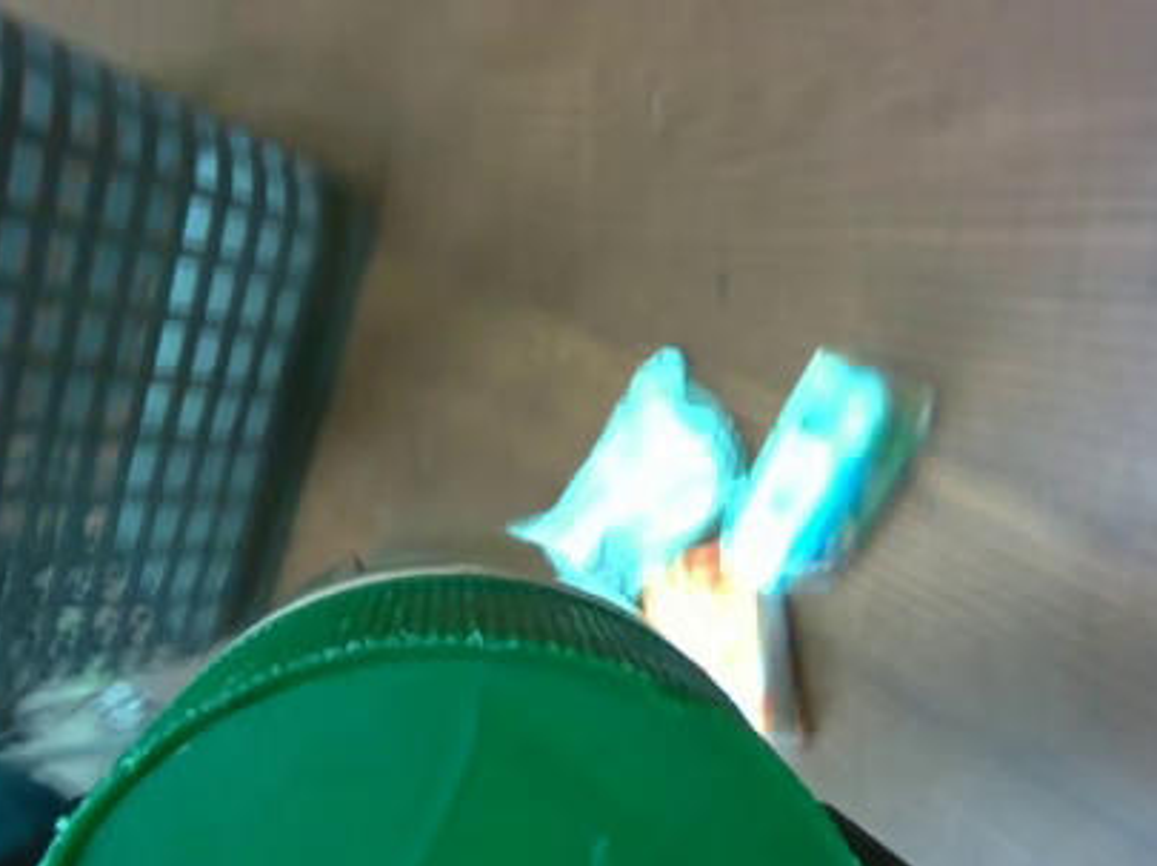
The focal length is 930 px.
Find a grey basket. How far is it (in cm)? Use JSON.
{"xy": [61, 347], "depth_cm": 49.2}
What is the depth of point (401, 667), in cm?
6.7
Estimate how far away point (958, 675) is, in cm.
30.7
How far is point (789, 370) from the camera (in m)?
0.364
